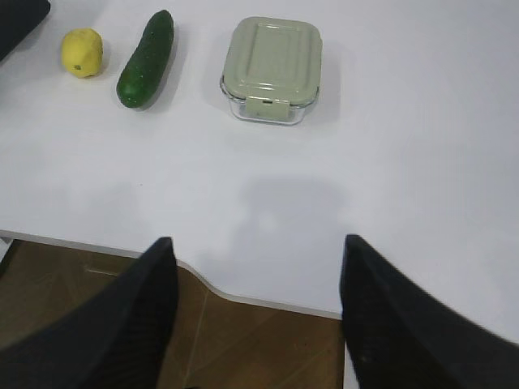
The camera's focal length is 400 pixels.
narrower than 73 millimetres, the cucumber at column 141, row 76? Yes.
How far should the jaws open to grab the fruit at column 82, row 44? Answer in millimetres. 45 millimetres or so.
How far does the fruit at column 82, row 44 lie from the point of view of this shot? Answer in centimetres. Close to 45.9 centimetres.
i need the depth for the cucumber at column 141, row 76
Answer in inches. The depth is 17.0 inches.
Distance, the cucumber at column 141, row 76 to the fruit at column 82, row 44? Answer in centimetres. Best guess: 9.1 centimetres.
